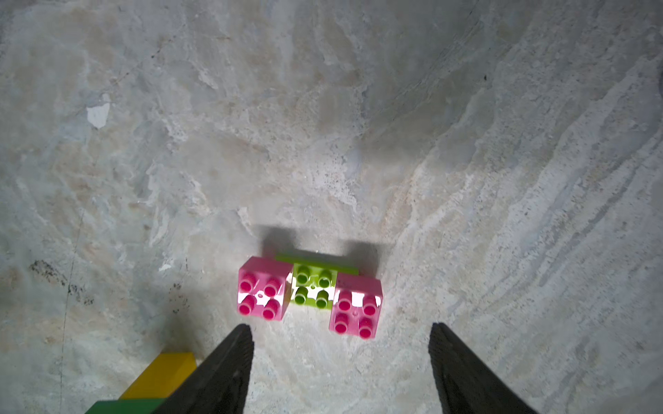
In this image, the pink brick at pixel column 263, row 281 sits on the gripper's left.
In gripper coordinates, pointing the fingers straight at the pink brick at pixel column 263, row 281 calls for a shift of 0.049 metres left and 0.023 metres down.
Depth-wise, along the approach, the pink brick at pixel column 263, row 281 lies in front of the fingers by 0.053 metres.
